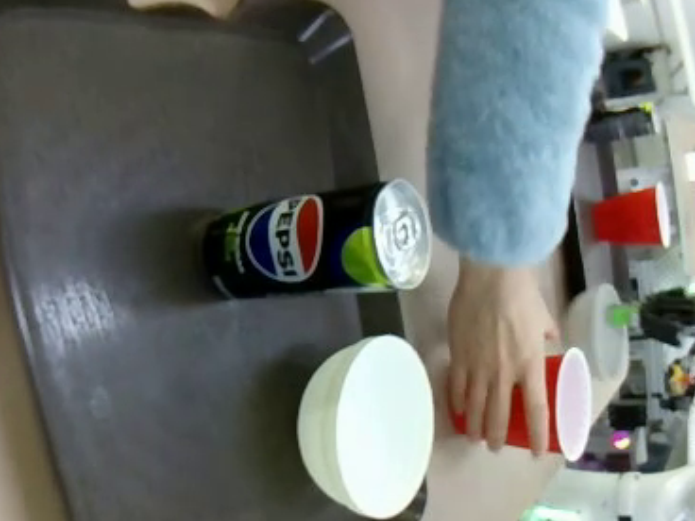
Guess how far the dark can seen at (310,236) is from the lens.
0.316 m.
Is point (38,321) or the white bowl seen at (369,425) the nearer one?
Point (38,321).
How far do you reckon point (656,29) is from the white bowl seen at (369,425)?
4.804 m.
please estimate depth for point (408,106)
0.590 m.
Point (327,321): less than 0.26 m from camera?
No.
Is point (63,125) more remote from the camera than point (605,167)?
No.
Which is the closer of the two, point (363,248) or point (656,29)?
Point (363,248).
